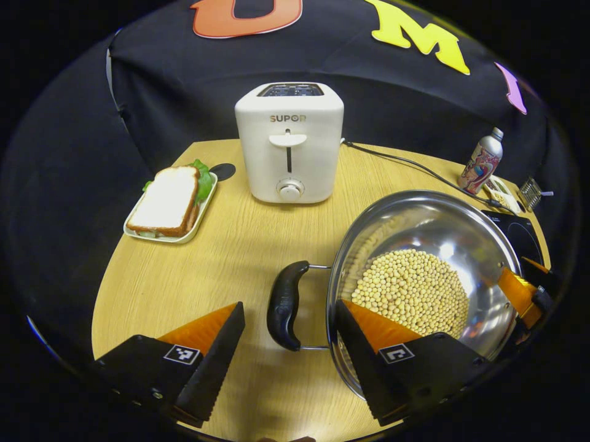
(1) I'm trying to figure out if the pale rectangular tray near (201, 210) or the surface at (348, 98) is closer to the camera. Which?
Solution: the pale rectangular tray near (201, 210)
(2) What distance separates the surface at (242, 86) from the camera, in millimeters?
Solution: about 391 millimeters
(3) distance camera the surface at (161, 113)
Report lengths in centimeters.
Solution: about 41.5 centimeters
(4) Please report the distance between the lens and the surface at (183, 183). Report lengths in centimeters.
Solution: about 24.7 centimeters
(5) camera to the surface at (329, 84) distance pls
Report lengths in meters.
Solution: about 0.392 meters
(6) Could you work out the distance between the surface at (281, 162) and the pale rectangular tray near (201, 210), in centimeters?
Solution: about 13.3 centimeters
